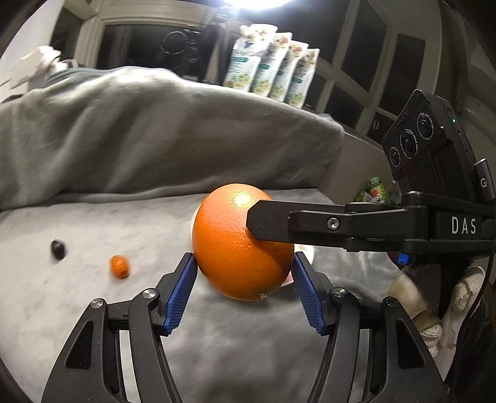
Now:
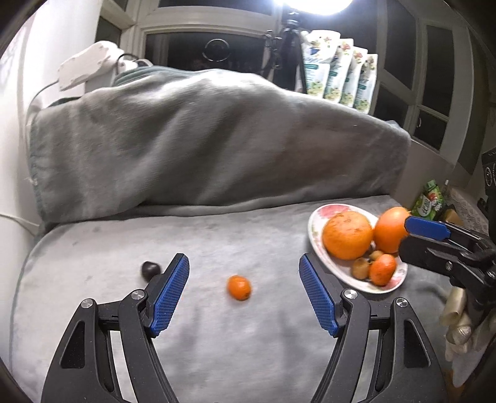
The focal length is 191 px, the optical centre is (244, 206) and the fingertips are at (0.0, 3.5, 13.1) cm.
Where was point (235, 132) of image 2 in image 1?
[134, 124]
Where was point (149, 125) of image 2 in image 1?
[64, 121]
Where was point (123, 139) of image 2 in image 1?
[46, 134]
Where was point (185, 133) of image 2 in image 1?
[90, 127]
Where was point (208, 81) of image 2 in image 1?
[115, 79]
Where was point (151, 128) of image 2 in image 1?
[65, 123]
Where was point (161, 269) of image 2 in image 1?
[66, 248]
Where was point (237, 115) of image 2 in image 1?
[136, 108]
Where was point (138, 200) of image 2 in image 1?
[57, 188]
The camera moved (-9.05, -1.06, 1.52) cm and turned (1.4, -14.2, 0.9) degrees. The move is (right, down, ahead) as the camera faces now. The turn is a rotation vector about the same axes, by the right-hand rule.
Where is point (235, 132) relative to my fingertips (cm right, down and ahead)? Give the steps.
In image 1: (134, 124)
Lens distortion: too large to triangulate
Depth ≈ 25.1 cm
Right of the camera ≈ -1.3 cm
Down from the camera ≈ -10.3 cm
Offset = (right, down, depth) - fingertips = (-1.3, -10.3, 25.1) - (0.0, 3.5, 13.1) = (-1.3, -13.8, 12.0) cm
Is that point where the fingertips would close? no
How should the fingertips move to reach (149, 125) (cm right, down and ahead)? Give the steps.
In image 1: (64, 121)
Lens distortion: too large to triangulate
Depth ≈ 19.8 cm
Right of the camera ≈ -11.6 cm
Down from the camera ≈ -9.8 cm
Offset = (right, down, depth) - fingertips = (-11.6, -9.8, 19.8) - (0.0, 3.5, 13.1) = (-11.6, -13.3, 6.7) cm
Is that point where the fingertips would close? no
